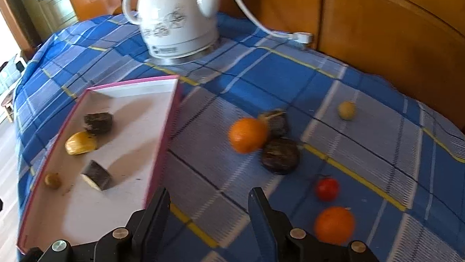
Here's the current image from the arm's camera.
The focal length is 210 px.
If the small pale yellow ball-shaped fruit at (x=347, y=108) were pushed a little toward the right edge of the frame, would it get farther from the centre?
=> yes
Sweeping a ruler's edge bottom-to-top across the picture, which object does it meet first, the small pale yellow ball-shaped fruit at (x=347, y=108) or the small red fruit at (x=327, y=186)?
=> the small red fruit
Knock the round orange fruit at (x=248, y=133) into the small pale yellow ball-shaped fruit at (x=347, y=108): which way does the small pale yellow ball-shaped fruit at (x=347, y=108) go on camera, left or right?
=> right
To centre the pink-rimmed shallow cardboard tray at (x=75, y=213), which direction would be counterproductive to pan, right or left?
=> right
